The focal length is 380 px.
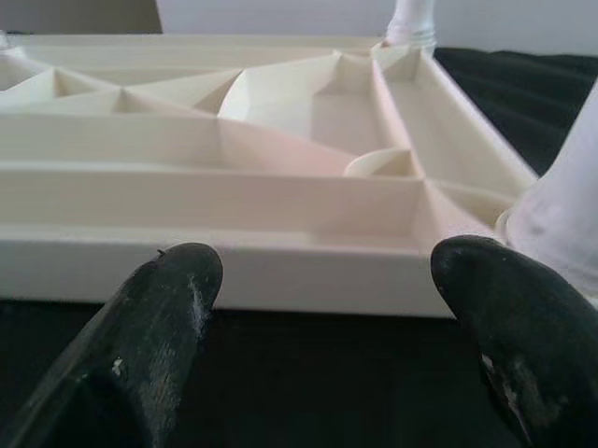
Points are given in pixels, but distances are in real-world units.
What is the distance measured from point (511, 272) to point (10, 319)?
166 millimetres

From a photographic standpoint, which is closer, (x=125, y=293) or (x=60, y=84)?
(x=125, y=293)

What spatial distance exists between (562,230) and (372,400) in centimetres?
7.2

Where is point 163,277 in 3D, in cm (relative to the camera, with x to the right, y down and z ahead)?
(-2.6, 1.1, 7.3)

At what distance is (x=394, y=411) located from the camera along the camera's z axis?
112 millimetres

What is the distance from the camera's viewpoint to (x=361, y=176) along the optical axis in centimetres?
14.6

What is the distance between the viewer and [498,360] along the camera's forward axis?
70 mm

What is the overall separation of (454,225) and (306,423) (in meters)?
0.078

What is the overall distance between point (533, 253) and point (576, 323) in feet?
0.158

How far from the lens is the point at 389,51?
0.310 meters

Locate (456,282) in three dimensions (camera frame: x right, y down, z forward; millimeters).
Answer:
(37, 15, 88)

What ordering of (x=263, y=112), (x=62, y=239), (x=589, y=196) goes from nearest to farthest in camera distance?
(x=589, y=196)
(x=62, y=239)
(x=263, y=112)

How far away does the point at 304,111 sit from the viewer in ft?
0.878

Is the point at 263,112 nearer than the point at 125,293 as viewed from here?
No

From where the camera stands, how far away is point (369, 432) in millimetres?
109

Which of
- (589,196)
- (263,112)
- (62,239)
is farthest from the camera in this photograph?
(263,112)

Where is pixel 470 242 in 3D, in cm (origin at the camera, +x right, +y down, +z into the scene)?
(4.0, 0.5, 8.8)

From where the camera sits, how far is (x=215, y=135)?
0.206m

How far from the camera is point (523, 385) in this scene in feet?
0.209

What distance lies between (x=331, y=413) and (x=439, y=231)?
68 millimetres

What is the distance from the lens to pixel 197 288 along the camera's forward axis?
81 mm

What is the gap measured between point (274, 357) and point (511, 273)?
0.078 m
